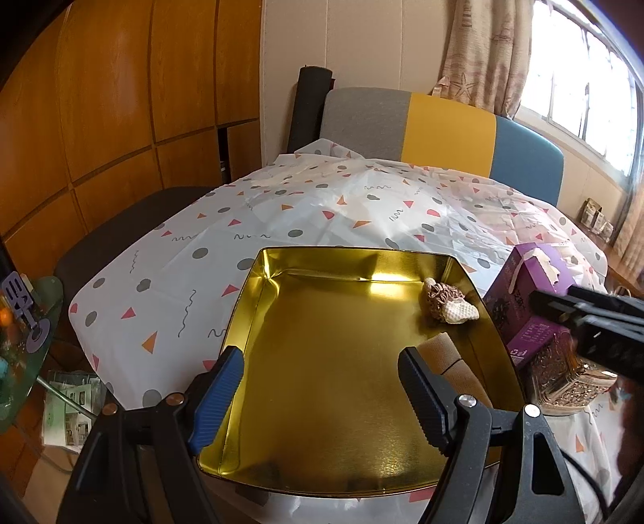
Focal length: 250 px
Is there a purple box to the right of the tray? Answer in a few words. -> Yes, there is.
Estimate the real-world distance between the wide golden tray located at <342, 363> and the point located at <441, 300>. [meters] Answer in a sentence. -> My estimate is 0.138 m.
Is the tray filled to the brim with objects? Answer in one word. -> No
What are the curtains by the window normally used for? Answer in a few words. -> Blocking light and giving privacy
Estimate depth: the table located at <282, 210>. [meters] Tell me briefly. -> 0.500 m from the camera.
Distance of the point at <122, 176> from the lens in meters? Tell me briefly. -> About 0.622 m.
